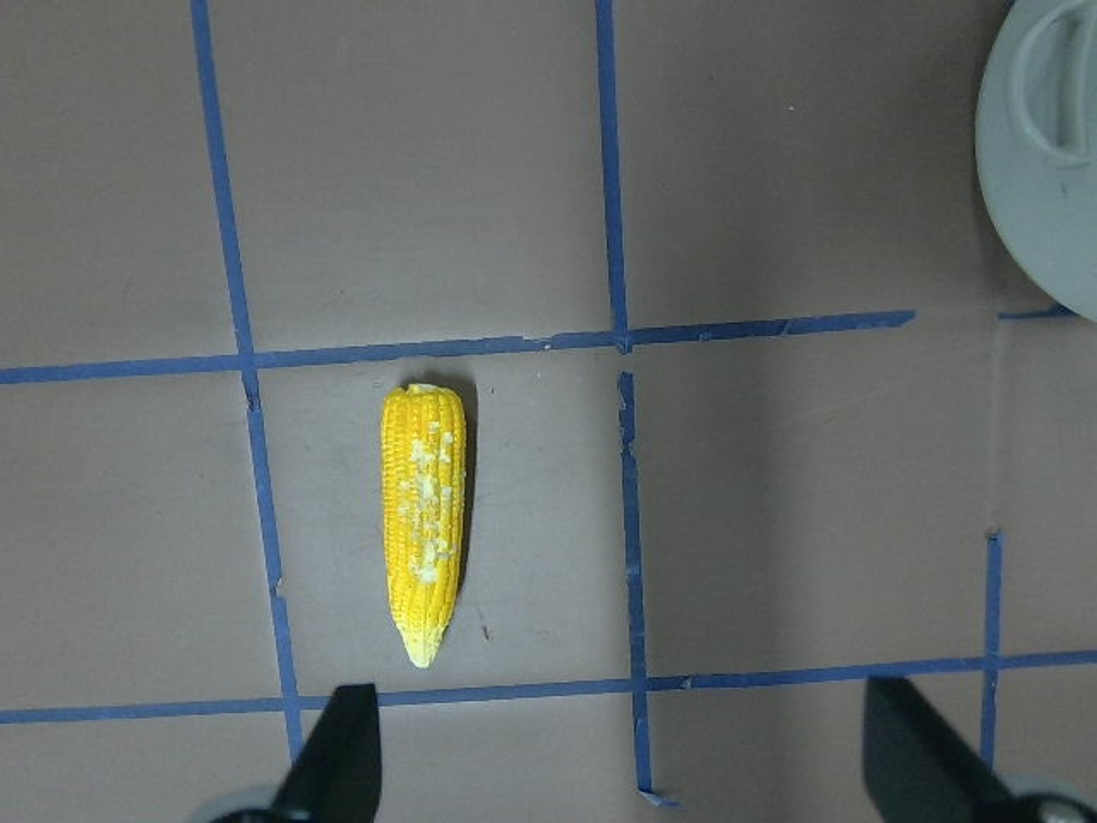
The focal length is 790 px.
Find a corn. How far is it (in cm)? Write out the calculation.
Pixel: (424, 415)
Opposite edges: (423, 384), (423, 667)
Size in pixels = 667 - 384 = 283 px
True size ≈ 18.3 cm
Distance from the camera = focal length × true size / size in pixels = 790 × 18.3 / 283 = 51.1 cm
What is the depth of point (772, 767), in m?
0.56
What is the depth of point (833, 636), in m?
0.54
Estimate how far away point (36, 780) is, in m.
0.56
